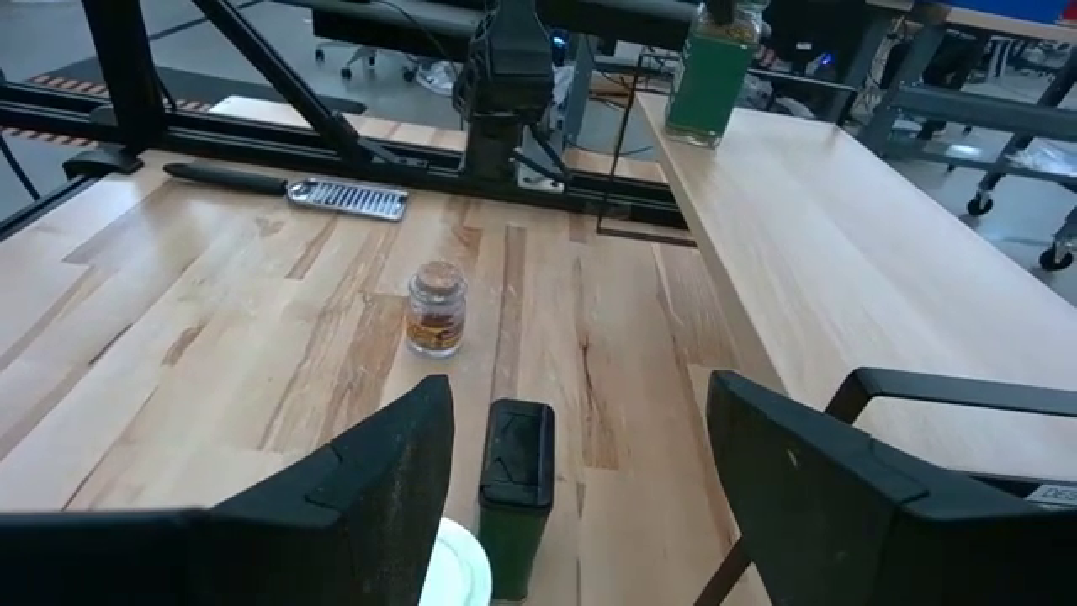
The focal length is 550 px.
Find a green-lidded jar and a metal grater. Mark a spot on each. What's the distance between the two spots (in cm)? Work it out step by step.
Green-lidded jar: at (700, 95), depth ≈ 38.6 cm
Metal grater: at (323, 194), depth ≈ 54.9 cm
Offset across the image ≈ 33.1 cm
Depth offset = 54.9 - 38.6 = 16.3 cm
Total distance = √(offset across the image² + depth offset²) = √(33.1² + 16.3²) = 36.9 cm
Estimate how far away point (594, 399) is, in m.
0.387
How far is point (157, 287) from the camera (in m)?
0.406
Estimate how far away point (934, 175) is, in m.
3.375
